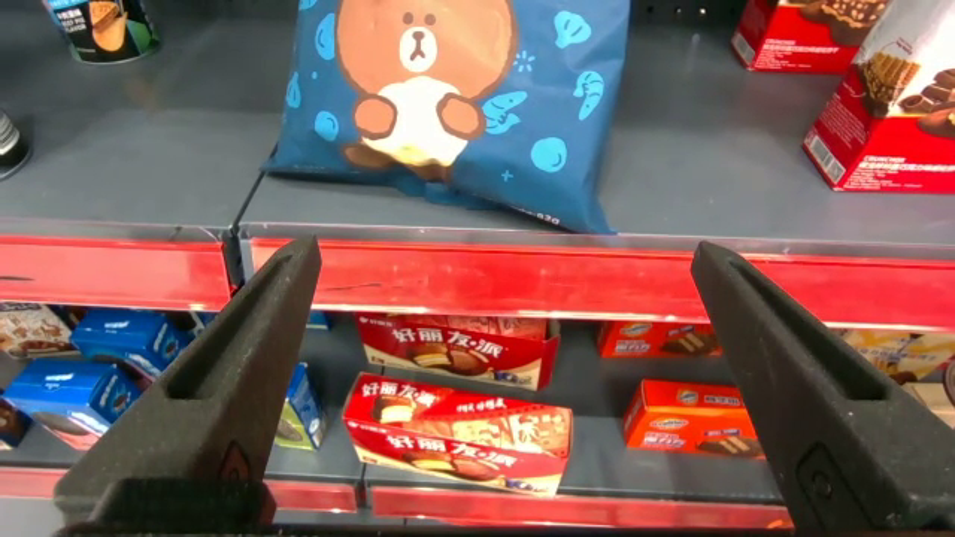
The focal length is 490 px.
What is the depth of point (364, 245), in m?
0.247
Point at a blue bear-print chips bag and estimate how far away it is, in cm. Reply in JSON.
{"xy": [452, 94], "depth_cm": 20.9}
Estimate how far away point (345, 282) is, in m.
0.255
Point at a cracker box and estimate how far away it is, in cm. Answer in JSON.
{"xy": [485, 440], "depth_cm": 47.9}
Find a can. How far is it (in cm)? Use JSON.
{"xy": [108, 29], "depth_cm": 36.5}
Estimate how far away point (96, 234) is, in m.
0.258
